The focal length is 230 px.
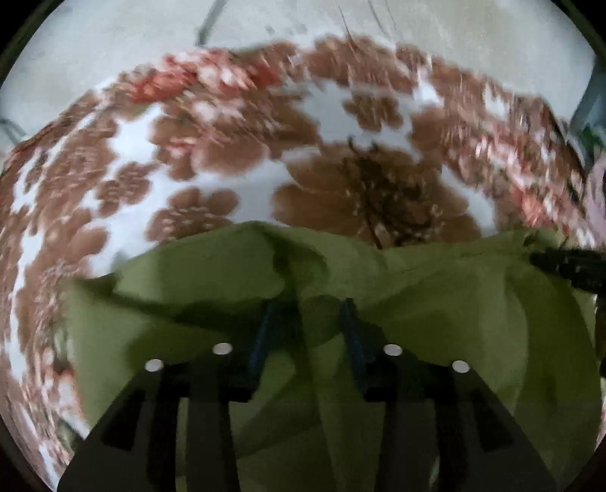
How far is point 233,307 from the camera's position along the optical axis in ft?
0.42

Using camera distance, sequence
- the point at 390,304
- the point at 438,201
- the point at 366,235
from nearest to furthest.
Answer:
the point at 390,304, the point at 366,235, the point at 438,201

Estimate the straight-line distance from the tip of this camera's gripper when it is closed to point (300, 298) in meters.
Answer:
0.009

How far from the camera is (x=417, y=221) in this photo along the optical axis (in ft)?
0.67

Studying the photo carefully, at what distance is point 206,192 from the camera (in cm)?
19.1

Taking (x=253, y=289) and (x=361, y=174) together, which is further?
(x=361, y=174)

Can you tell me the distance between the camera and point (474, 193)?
0.23 metres

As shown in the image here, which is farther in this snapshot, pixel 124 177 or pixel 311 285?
pixel 124 177

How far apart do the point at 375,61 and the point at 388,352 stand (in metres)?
0.45

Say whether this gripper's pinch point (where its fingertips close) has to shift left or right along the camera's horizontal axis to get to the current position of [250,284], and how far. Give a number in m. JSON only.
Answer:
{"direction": "left", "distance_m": 0.033}

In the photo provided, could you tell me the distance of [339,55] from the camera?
301mm

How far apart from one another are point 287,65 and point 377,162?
23.8 cm

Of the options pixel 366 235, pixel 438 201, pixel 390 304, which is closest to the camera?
pixel 390 304

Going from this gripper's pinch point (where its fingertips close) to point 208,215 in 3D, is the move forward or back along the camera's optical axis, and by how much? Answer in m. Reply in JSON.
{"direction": "forward", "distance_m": 0.048}

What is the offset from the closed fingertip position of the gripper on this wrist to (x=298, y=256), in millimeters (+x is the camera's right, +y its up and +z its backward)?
(-6, 32, -9)

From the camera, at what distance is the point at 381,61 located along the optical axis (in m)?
0.30

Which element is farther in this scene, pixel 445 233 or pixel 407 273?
pixel 445 233

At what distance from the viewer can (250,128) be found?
0.23 metres

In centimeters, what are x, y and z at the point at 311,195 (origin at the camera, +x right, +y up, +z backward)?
(0.3, 4.8, -19.9)

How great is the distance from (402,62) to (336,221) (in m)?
0.39

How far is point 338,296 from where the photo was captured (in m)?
0.13

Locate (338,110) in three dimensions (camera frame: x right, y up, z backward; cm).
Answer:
(4.0, 18.4, -26.6)

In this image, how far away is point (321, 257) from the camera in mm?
137

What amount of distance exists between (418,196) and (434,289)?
0.12 meters

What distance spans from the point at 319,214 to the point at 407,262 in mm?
82

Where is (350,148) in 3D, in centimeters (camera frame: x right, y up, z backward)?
(4.8, 11.6, -24.5)

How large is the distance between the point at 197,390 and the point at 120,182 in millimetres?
253
